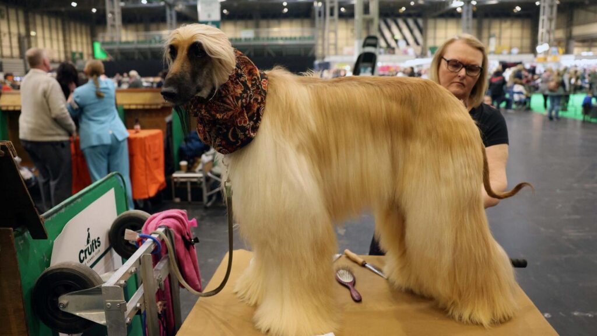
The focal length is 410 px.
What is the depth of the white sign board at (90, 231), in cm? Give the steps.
Edge pixels: (110, 188), (110, 272)
Actual span ~ 34.1 cm
Apparent span = 272 - 188 = 84 px
Depth = focal length * actual span / apparent span = 410 * 34.1 / 84 = 166.4 cm
